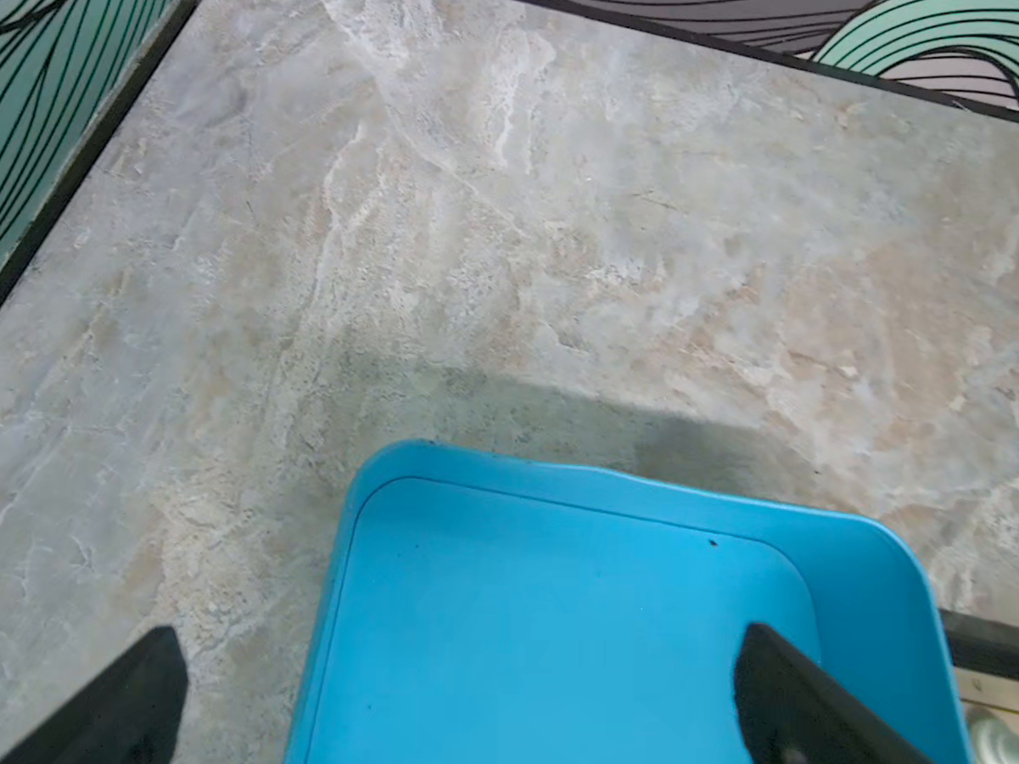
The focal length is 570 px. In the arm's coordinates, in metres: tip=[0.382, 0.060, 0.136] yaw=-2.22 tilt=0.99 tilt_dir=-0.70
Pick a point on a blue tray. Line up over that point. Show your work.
Blue tray: at (541, 598)
Where the gripper would land: (427, 667)
Gap right in the picture: about 0.042 m
Gap up in the picture: about 0.021 m
Picture right, in the arm's axes = (cos(yaw), sin(yaw)) = (cos(-2.22), sin(-2.22)) = (-0.605, -0.797)
Picture up, in the arm's axes = (-sin(yaw), cos(yaw)) = (0.797, -0.605)
Move = gap right * picture right + gap up * picture up = 0.042 * (-0.605, -0.797) + 0.021 * (0.797, -0.605) = (-0.009, -0.046) m
Target = tip + move = (0.382, 0.060) + (-0.009, -0.046) = (0.373, 0.014) m
Length of the move = sqrt((-0.009)^2 + (-0.046)^2) = 0.047 m
Lined up already (within 0.02 m)? 0.047 >= 0.02, so no
